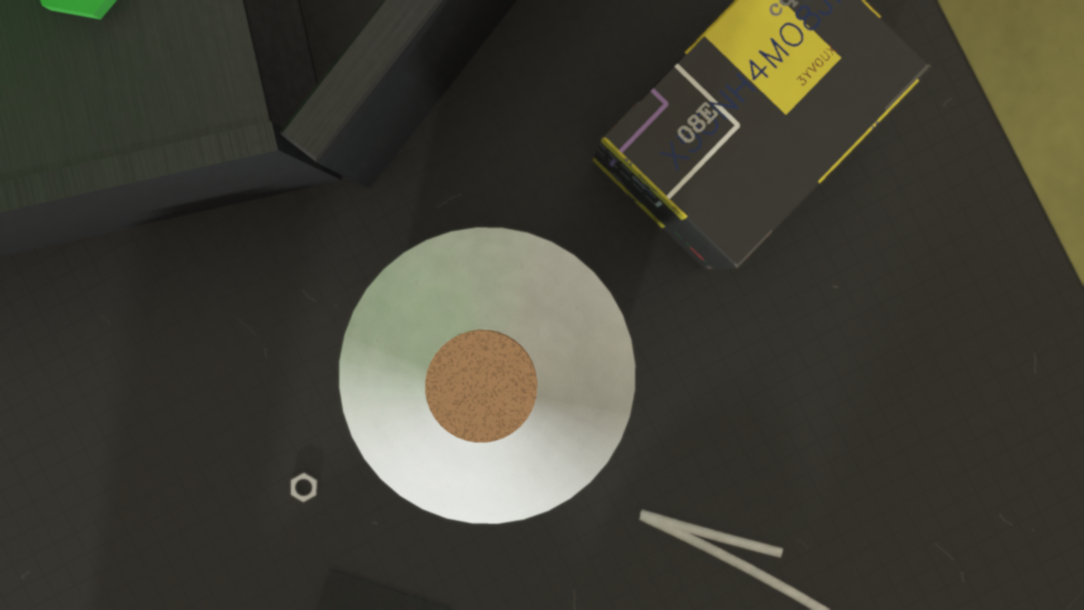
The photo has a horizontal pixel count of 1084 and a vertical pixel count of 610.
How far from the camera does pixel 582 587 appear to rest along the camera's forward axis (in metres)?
1.00

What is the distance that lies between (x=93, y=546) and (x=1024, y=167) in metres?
1.04

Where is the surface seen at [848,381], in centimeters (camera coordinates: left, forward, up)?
(-11.8, 100.4, -2.9)

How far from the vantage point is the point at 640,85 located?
100.3 cm

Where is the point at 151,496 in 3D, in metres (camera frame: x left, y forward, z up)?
(0.151, 1.004, -0.074)

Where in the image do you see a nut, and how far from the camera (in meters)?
(313, 484), 0.999 meters

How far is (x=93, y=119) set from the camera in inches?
30.01

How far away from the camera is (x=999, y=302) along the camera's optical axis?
100.3cm

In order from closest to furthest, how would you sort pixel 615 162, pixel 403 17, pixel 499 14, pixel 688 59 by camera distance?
pixel 403 17
pixel 688 59
pixel 615 162
pixel 499 14

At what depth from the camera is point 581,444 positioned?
75.2 cm

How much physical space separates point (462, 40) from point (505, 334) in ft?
0.74

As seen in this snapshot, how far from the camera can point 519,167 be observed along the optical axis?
1.00 m

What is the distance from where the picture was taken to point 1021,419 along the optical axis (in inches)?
39.53

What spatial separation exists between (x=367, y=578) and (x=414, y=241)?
0.432 feet

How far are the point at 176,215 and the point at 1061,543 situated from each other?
36.3 centimetres

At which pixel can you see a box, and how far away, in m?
(756, 119), 0.836 m

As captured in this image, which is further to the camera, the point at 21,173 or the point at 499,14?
the point at 499,14

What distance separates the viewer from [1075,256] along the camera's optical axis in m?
1.88

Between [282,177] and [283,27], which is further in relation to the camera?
[283,27]
